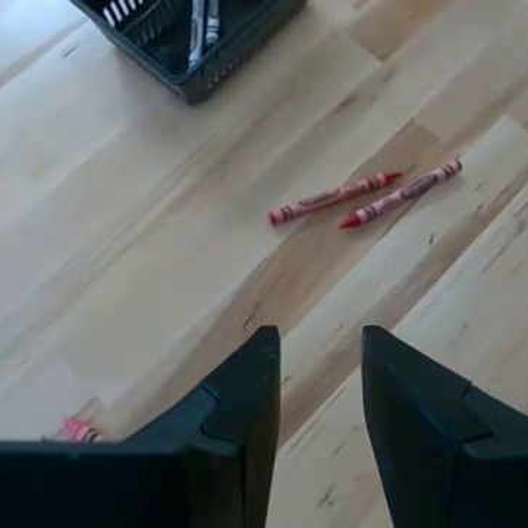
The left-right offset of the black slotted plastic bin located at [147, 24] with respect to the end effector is four inches left.
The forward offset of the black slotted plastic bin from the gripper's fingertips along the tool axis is eleven inches.
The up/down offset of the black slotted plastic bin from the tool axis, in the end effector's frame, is four inches up.
